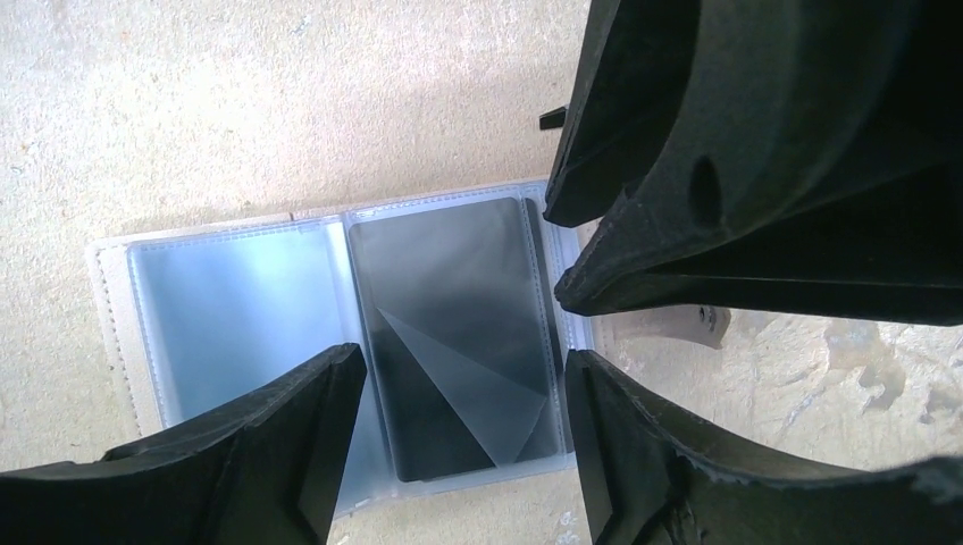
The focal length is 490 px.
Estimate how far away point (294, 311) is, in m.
0.157
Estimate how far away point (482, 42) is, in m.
0.167
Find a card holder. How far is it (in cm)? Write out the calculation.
Position in the image: (419, 277)
Opposite edges: (156, 391), (587, 323)
Size in the image = sqrt((587 - 156)**2 + (391 - 323)**2) = 436 px
Real size ~ 14.4 cm
Distance = focal length * real size / size in the image = 490 * 14.4 / 436 = 16.2 cm
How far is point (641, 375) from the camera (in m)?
0.184
